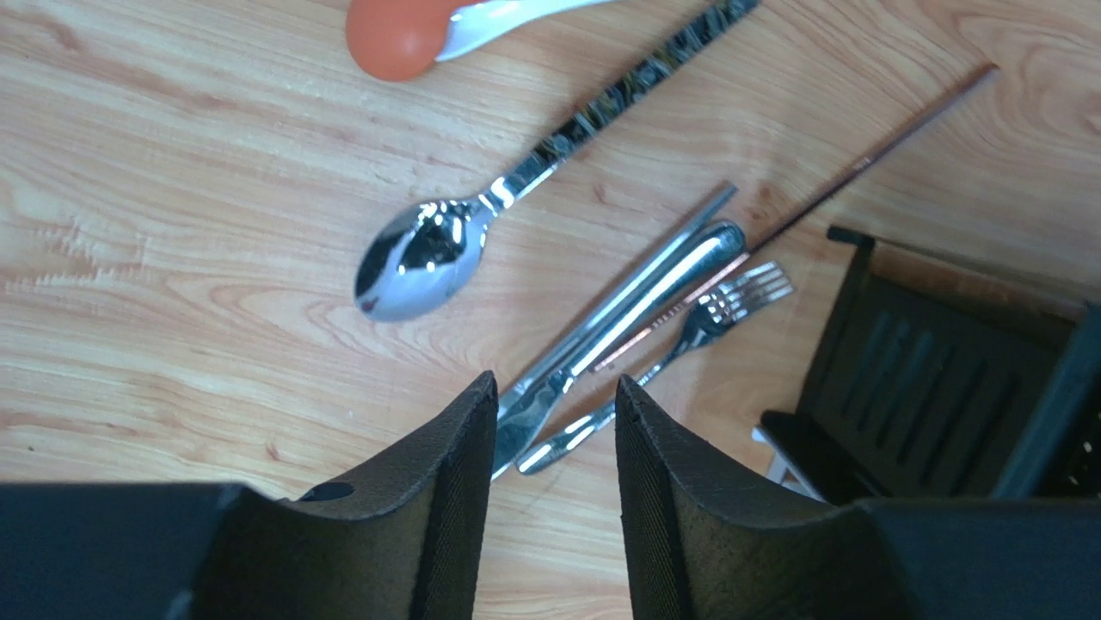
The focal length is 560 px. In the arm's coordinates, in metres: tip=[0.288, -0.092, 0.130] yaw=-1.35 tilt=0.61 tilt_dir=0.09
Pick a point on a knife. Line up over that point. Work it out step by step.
Knife: pixel (621, 323)
Going straight down, the gripper lands at: (534, 286)
Offset right in the image: about 0.042 m
Offset up in the image: about -0.018 m
Image right, in the arm's axes = (cos(yaw), sin(yaw)) = (cos(-1.35), sin(-1.35)) = (0.219, -0.976)
Image up, in the arm's axes = (-sin(yaw), cos(yaw)) = (0.976, 0.219)
Move = offset right * image right + offset up * image up = 0.042 * (0.219, -0.976) + (-0.018) * (0.976, 0.219) = (-0.008, -0.045) m
Goal = tip + move = (0.288, -0.092) + (-0.008, -0.045) = (0.280, -0.137) m
Length of the move = sqrt((-0.008)^2 + (-0.045)^2) = 0.046 m
Lined up before the move (within 0.02 m)? 0.046 >= 0.02, so no
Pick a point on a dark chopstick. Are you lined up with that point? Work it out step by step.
Dark chopstick: pixel (879, 155)
Going straight down, the gripper lands at: (534, 286)
Offset right in the image: about 0.162 m
Offset up in the image: about 0.062 m
Image right, in the arm's axes = (cos(yaw), sin(yaw)) = (cos(-1.35), sin(-1.35)) = (0.219, -0.976)
Image up, in the arm's axes = (-sin(yaw), cos(yaw)) = (0.976, 0.219)
Move = offset right * image right + offset up * image up = 0.162 * (0.219, -0.976) + 0.062 * (0.976, 0.219) = (0.096, -0.145) m
Goal = tip + move = (0.288, -0.092) + (0.096, -0.145) = (0.384, -0.237) m
Length of the move = sqrt(0.096^2 + (-0.145)^2) = 0.174 m
Lined up (within 0.02 m)? 0.174 >= 0.02, so no
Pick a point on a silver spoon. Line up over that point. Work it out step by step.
Silver spoon: pixel (414, 258)
Going straight down, the gripper lands at: (534, 286)
Offset right in the image: about -0.051 m
Offset up in the image: about 0.019 m
Image right, in the arm's axes = (cos(yaw), sin(yaw)) = (cos(-1.35), sin(-1.35)) = (0.219, -0.976)
Image up, in the arm's axes = (-sin(yaw), cos(yaw)) = (0.976, 0.219)
Move = offset right * image right + offset up * image up = -0.051 * (0.219, -0.976) + 0.019 * (0.976, 0.219) = (0.007, 0.054) m
Goal = tip + move = (0.288, -0.092) + (0.007, 0.054) = (0.295, -0.038) m
Length of the move = sqrt(0.007^2 + 0.054^2) = 0.054 m
Lined up before the move (within 0.02 m)? 0.054 >= 0.02, so no
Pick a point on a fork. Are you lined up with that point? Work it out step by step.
Fork: pixel (724, 303)
Going straight down, the gripper lands at: (534, 286)
Offset right in the image: about 0.092 m
Offset up in the image: about -0.008 m
Image right, in the arm's axes = (cos(yaw), sin(yaw)) = (cos(-1.35), sin(-1.35)) = (0.219, -0.976)
Image up, in the arm's axes = (-sin(yaw), cos(yaw)) = (0.976, 0.219)
Move = offset right * image right + offset up * image up = 0.092 * (0.219, -0.976) + (-0.008) * (0.976, 0.219) = (0.012, -0.092) m
Goal = tip + move = (0.288, -0.092) + (0.012, -0.092) = (0.300, -0.184) m
Length of the move = sqrt(0.012^2 + (-0.092)^2) = 0.093 m
Lined up (within 0.02 m)? 0.093 >= 0.02, so no
